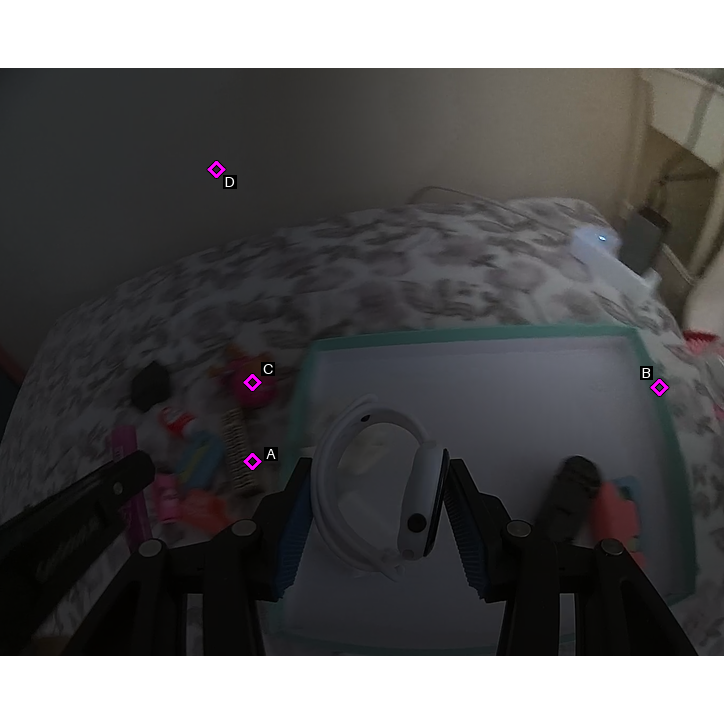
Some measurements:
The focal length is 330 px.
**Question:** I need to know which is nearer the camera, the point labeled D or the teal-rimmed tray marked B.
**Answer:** The teal-rimmed tray marked B

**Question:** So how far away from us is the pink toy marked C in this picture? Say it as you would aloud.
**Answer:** Eleven inches

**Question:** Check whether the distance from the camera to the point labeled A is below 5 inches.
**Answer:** No

